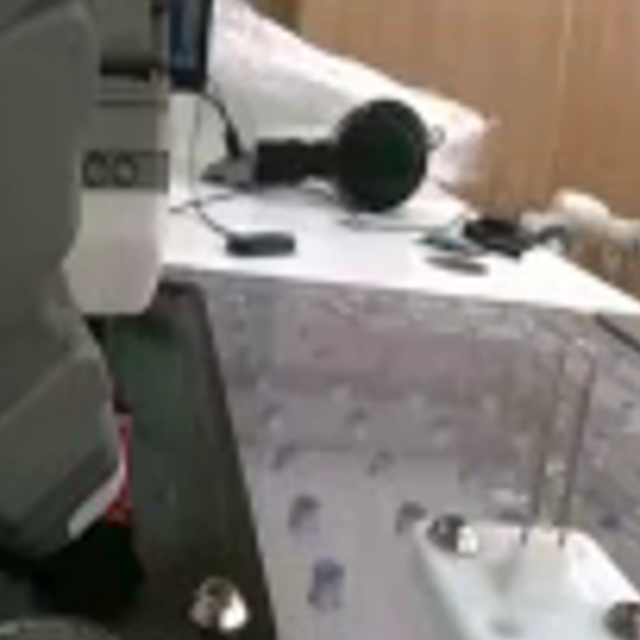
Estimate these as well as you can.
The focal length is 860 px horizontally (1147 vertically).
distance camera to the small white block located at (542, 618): 6.2 inches.
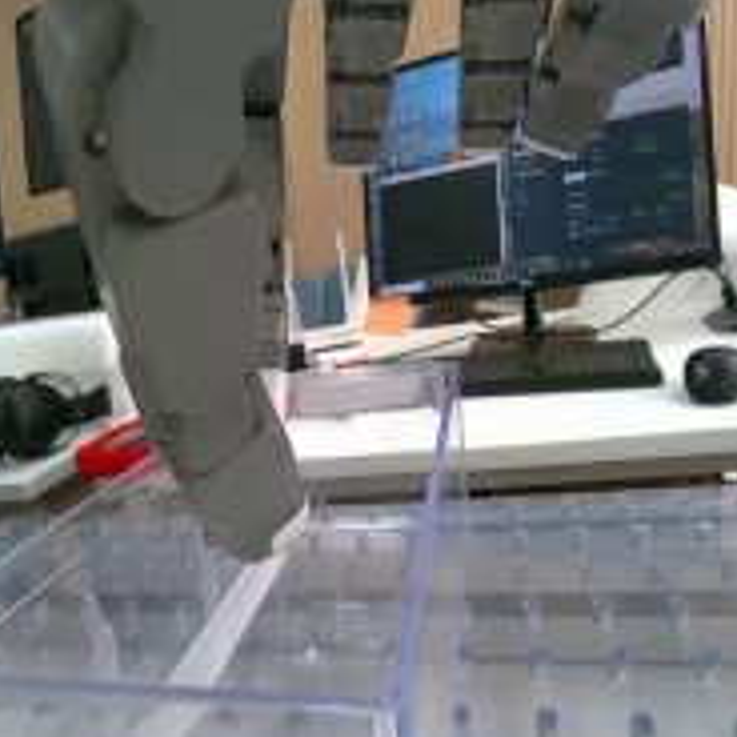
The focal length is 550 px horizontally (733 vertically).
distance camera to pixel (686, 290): 40.0 inches.
